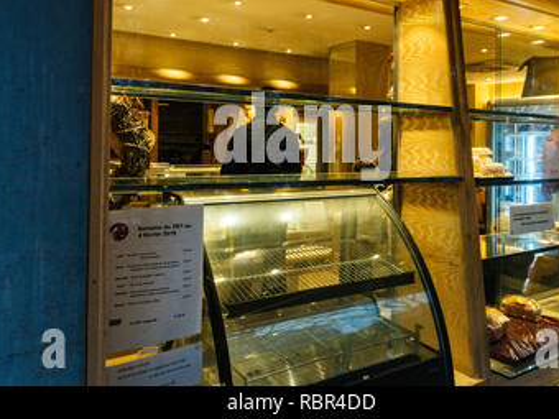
(1) Quick check: how far is the pastry tray @ [528, 337] from the glass shelf @ [262, 181]? Measure in centimetres. Answer in a sentence.
Solution: I'd say 121 cm.
(2) What does the glass shelf @ [262, 181] measure lengthwise? Measure in centimetres. Answer in a sentence.
Solution: It comes to about 81 cm.
(3) Need to know the nearer one: the glass shelf @ [262, 181] or the pastry tray @ [528, 337]. Tell me briefly.
Solution: Looks like the glass shelf.
(4) Camera distance of the glass display case @ [313, 290]? Measure in centimetres. Tell me briefly.
Solution: 128 cm, roughly.
